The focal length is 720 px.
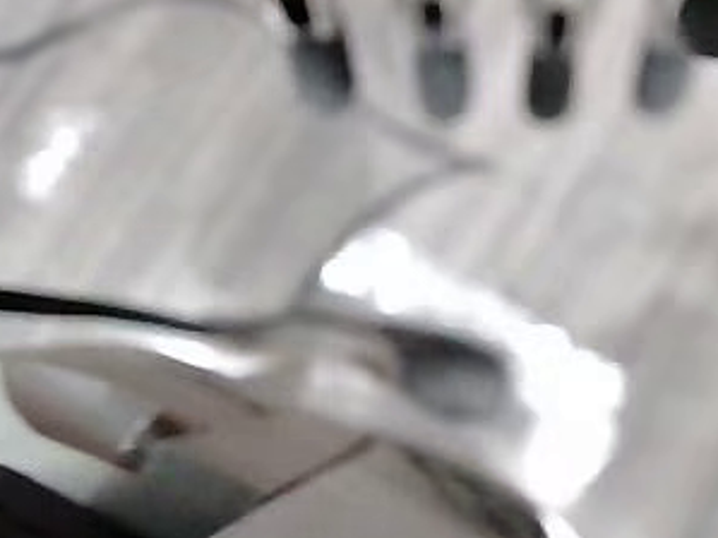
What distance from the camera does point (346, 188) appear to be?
621 mm

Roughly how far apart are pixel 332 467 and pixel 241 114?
0.488 metres

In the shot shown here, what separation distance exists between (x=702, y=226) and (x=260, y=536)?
1.660 ft

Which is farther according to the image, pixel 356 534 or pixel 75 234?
pixel 75 234

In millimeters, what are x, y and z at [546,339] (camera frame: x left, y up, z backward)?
(-152, -57, -575)

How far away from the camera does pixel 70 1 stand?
0.675 m

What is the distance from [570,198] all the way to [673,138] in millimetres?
96

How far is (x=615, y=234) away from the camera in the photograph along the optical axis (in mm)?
567

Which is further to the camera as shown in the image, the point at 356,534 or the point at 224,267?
the point at 224,267

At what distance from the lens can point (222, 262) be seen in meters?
0.643

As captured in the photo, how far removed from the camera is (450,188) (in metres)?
0.599

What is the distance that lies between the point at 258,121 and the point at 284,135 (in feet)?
0.086

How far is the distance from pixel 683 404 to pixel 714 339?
5.8cm

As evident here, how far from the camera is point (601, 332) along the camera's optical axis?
568mm

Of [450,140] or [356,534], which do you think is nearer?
[356,534]

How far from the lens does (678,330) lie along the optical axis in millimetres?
560

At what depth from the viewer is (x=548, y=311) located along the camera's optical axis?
57.5cm

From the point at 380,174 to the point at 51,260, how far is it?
0.297 metres

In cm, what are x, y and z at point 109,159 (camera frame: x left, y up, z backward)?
(21.2, 9.6, -66.7)

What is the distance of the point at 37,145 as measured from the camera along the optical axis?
2.236ft

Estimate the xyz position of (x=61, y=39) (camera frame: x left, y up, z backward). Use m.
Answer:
(0.256, 0.202, -0.679)
